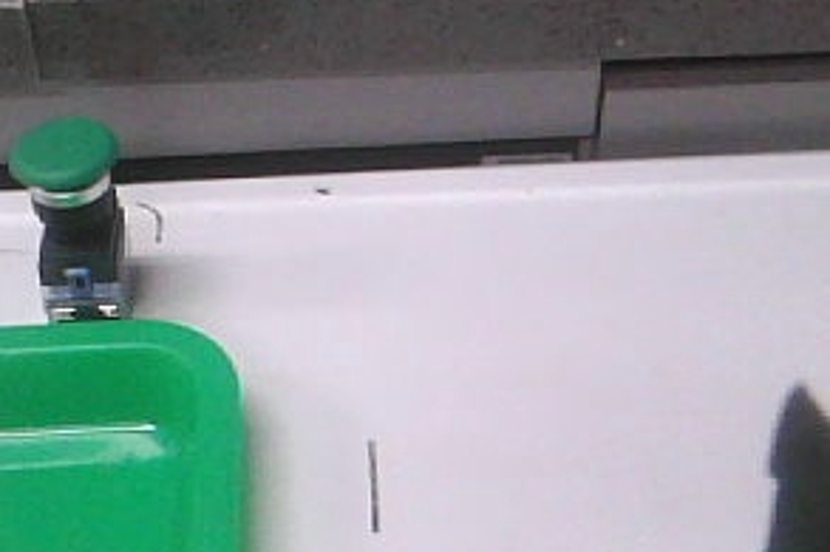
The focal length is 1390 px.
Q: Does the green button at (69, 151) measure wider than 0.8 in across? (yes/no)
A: yes
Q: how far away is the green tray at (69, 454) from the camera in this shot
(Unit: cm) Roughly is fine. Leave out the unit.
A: 47
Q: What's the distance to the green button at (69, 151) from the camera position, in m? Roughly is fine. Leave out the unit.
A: 0.49
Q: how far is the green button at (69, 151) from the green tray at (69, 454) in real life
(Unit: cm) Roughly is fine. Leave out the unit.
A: 10
